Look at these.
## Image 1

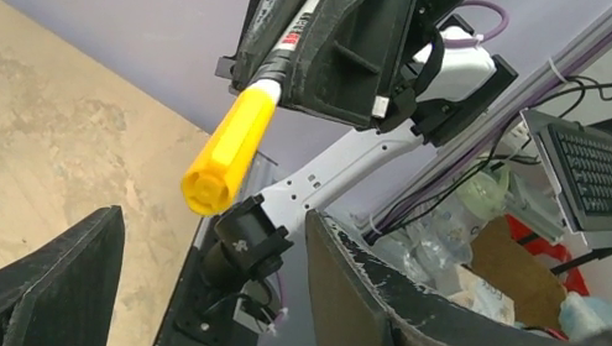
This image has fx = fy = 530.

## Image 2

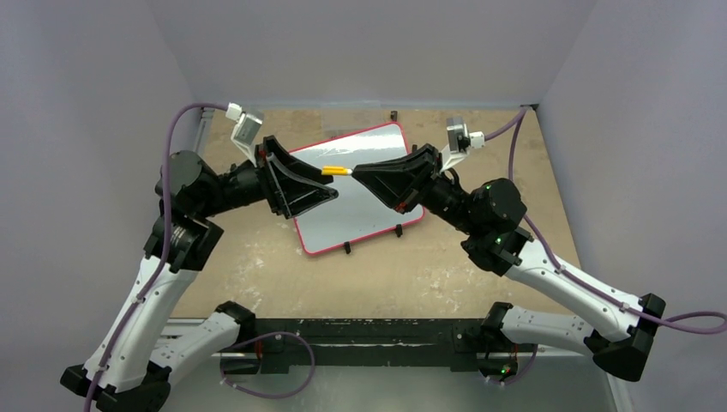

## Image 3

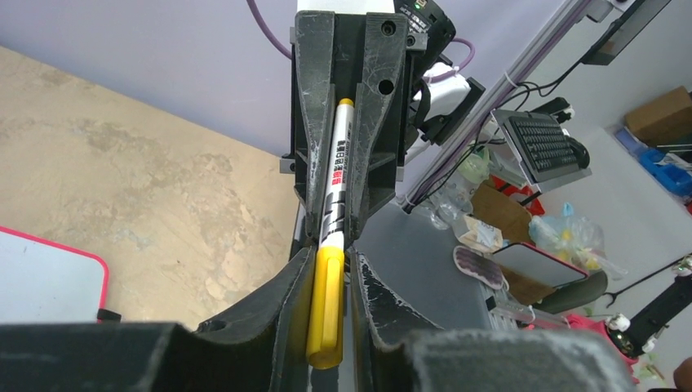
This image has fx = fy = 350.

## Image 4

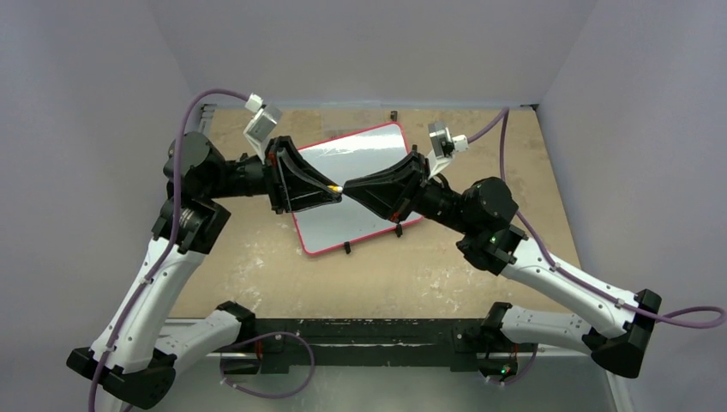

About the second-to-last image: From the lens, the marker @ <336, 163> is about 159 millimetres away.
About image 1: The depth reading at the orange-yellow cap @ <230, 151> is 116 millimetres.
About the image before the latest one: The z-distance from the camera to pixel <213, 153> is 784 millimetres.
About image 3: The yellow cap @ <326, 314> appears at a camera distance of 113 millimetres.
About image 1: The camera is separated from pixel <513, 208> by 1445 millimetres.
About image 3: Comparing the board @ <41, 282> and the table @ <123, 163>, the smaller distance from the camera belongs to the board.
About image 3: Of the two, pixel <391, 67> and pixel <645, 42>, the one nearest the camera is pixel <391, 67>.
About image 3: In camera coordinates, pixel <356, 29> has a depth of 194 millimetres.
